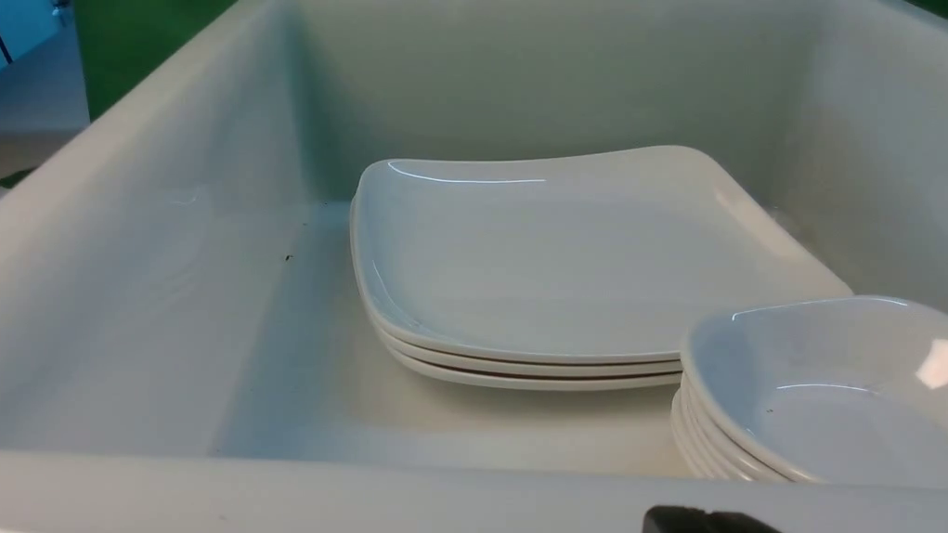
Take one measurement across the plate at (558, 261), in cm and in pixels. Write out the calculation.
True span ≈ 23.0 cm
Opposite edges: (355, 269), (801, 246)
Span in pixels = √((801 − 355)² + (269 − 246)²) = 447 px
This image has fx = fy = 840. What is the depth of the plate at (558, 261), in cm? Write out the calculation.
Depth = focal length × true span ÷ span in pixels = 840 × 23.0 ÷ 447 = 43.2 cm
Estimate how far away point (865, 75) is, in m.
0.469
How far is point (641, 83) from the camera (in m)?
0.559
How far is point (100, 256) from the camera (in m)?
0.283
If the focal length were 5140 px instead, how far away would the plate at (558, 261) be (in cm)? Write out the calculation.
Depth = focal length × true span ÷ span in pixels = 5140 × 23.0 ÷ 447 = 264.5 cm
